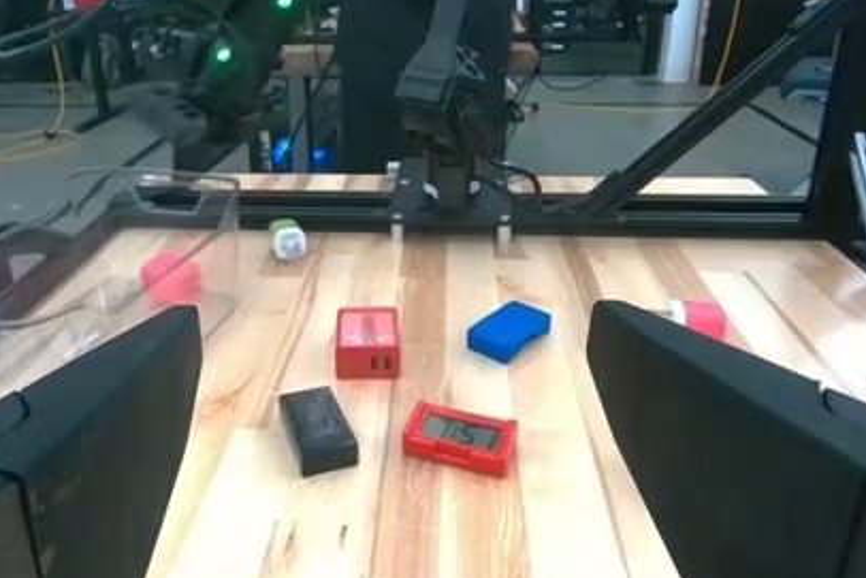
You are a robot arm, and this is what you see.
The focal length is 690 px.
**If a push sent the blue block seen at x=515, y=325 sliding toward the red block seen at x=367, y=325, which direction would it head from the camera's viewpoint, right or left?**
left

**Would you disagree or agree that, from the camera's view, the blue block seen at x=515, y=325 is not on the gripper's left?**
agree

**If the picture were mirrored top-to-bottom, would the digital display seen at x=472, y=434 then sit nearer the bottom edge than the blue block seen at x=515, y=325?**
no

